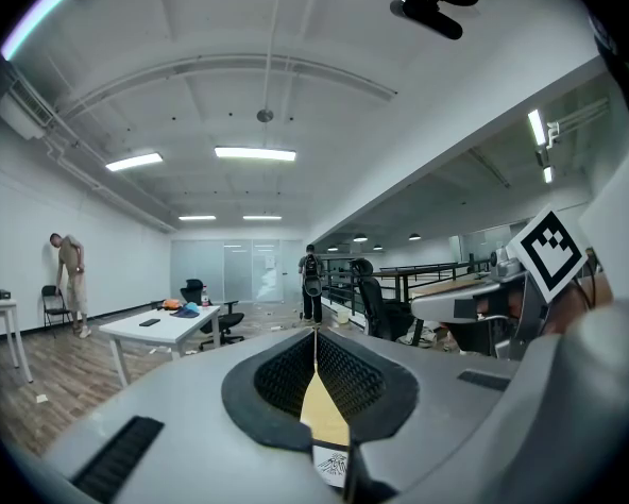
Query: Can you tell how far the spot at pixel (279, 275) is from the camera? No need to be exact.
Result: 583 cm.
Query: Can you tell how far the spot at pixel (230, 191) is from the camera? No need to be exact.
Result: 474 cm.
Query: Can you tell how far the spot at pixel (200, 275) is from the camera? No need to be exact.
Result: 505 cm.
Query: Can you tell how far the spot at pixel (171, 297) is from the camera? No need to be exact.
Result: 465 cm.
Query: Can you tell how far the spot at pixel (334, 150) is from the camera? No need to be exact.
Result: 321 cm.
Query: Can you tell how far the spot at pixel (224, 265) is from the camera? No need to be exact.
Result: 534 cm.
